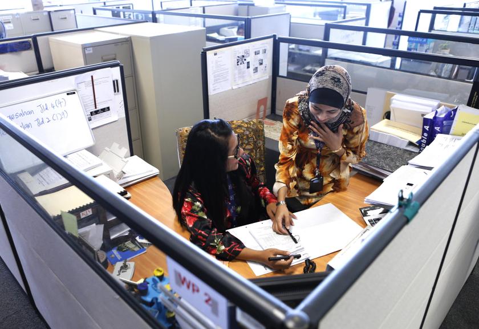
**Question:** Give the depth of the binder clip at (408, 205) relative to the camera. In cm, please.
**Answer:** 131.6

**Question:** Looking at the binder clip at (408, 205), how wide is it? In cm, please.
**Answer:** 4.6

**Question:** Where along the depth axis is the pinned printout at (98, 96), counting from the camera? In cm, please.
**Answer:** 237.9

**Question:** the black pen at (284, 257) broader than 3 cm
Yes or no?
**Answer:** no

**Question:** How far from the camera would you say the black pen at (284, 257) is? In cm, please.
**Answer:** 186.8

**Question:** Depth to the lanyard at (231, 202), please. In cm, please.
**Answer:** 219.0

